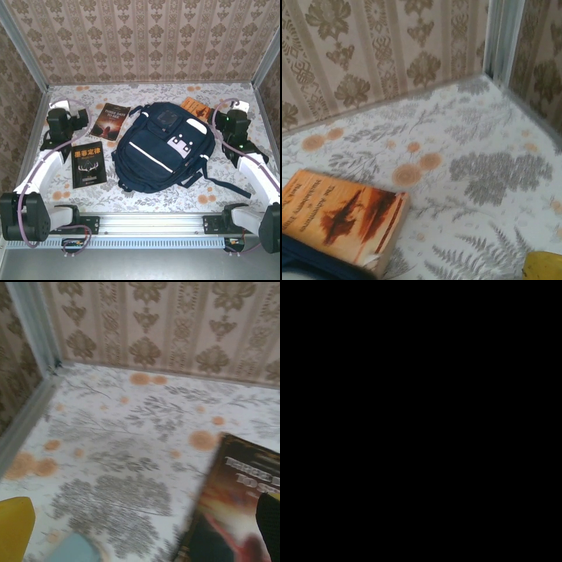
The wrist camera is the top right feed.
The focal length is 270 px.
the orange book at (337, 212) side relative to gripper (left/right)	left
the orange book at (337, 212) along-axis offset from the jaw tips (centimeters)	21
